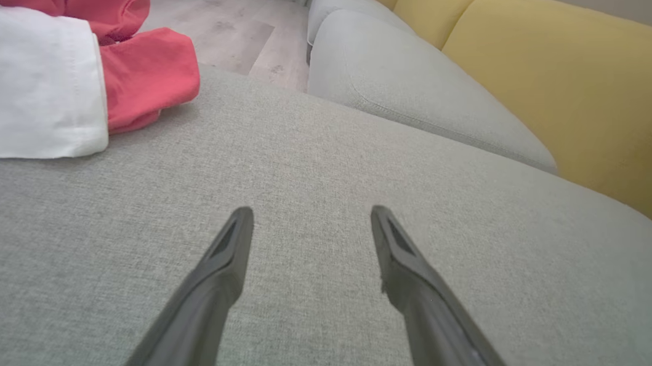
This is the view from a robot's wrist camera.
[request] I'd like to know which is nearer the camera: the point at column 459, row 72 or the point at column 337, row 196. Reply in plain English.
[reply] The point at column 337, row 196 is closer to the camera.
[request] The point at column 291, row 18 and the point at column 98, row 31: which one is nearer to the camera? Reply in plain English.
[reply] It's the point at column 98, row 31.
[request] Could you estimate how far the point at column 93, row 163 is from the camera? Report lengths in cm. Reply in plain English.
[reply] Maybe 18.0 cm.
